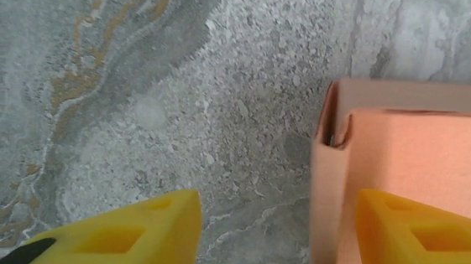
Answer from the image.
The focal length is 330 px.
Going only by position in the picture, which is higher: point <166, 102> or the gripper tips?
In the picture, point <166, 102> appears higher than the gripper tips.
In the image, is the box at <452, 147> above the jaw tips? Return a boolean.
True.
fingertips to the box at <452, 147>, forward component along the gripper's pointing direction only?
1.2 cm ahead.
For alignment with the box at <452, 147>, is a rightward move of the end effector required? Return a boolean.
true
